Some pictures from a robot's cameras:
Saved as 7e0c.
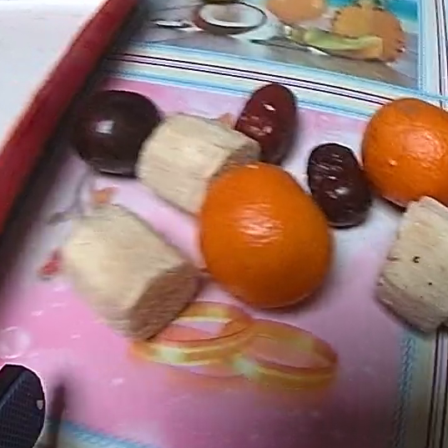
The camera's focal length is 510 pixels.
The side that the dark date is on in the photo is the right.
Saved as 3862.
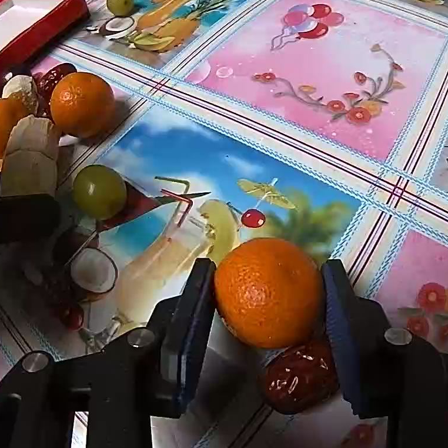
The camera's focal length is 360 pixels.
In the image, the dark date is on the right.
